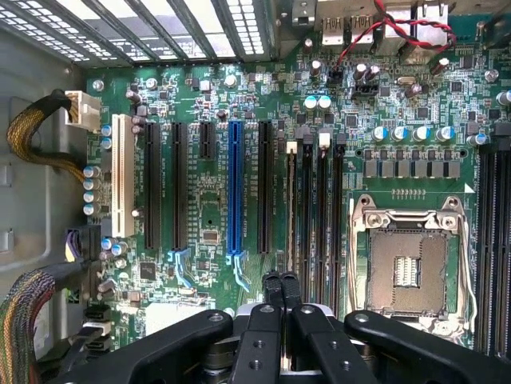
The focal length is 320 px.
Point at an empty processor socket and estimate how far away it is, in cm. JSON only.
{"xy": [406, 267], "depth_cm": 20.8}
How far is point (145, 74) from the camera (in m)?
0.227
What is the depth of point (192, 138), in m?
0.225
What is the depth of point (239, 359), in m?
0.077
